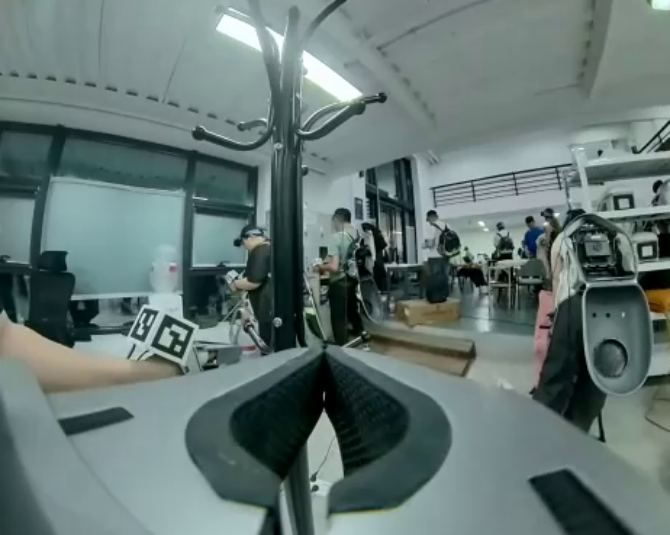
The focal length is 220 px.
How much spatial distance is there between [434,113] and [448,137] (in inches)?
13.74

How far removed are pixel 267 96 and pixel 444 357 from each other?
3.655 metres

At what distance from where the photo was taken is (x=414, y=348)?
284.0cm

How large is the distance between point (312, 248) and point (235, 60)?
91.48 inches

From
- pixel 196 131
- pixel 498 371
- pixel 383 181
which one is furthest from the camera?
pixel 383 181

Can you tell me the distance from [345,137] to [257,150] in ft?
4.216

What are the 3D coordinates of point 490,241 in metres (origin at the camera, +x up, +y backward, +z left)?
(0.562, -4.881, -3.930)

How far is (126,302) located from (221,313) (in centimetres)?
126.7

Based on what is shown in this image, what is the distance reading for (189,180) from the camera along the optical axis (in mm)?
2344

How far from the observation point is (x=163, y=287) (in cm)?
183.7

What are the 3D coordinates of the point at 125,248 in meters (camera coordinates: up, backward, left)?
(0.144, -1.895, 2.402)

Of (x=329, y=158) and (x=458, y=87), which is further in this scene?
(x=329, y=158)

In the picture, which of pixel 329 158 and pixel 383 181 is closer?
pixel 329 158

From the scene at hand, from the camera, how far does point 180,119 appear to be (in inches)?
71.61

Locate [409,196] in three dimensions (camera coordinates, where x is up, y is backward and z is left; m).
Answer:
(1.833, -5.418, -1.989)

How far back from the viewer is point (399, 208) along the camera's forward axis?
532.5cm

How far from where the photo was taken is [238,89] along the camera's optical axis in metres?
1.669

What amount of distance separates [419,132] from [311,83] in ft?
5.357

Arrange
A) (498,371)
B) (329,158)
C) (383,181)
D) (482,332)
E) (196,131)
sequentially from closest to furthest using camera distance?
(196,131), (498,371), (482,332), (329,158), (383,181)

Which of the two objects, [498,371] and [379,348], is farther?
[379,348]

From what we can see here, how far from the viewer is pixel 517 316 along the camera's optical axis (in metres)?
2.918

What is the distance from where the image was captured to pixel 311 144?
297.4cm

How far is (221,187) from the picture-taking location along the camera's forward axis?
2.697 metres
